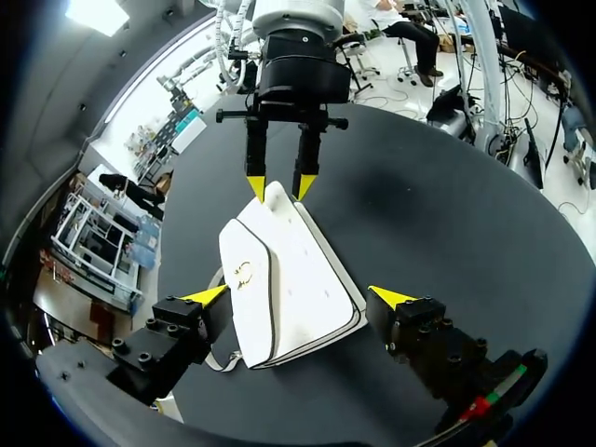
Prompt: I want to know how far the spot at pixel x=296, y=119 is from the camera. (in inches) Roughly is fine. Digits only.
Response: 7

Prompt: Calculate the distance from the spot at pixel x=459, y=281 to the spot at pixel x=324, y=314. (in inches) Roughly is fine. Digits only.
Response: 6

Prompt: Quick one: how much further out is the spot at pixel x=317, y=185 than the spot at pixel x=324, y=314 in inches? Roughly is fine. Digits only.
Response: 6

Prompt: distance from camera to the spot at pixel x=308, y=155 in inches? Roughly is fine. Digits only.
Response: 9

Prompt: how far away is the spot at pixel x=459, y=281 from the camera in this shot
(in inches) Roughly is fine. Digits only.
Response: 6

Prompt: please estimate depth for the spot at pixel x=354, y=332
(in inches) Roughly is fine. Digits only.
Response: 7

